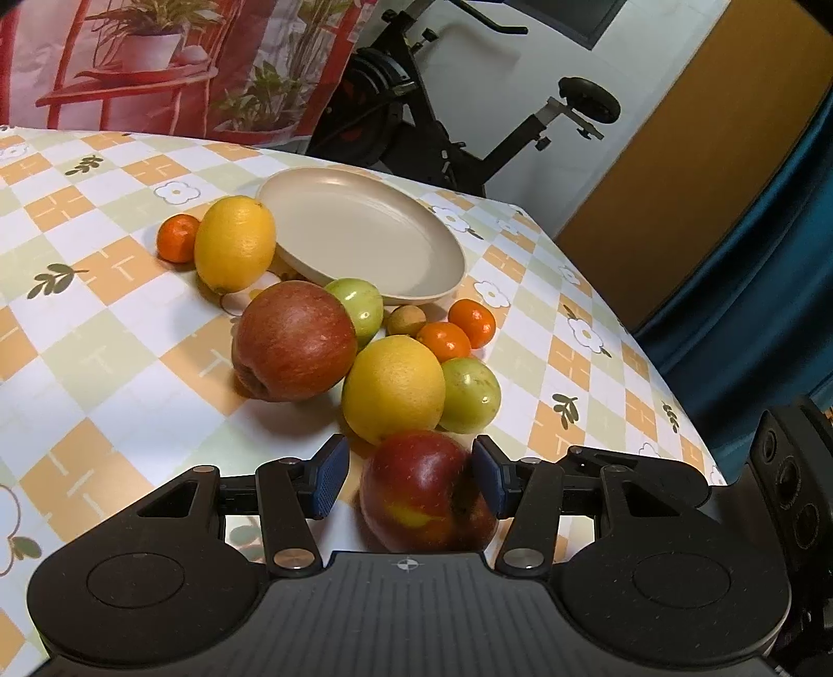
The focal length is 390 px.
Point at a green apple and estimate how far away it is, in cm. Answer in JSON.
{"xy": [471, 395], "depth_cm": 22.4}
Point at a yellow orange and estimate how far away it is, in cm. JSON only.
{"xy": [393, 388], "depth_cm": 18.8}
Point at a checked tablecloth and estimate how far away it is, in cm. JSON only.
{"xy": [104, 334], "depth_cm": 17.7}
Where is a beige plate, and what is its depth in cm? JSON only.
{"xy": [448, 261], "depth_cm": 36.2}
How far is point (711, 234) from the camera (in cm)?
67.1
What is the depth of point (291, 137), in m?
1.11
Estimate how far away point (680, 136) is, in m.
0.60
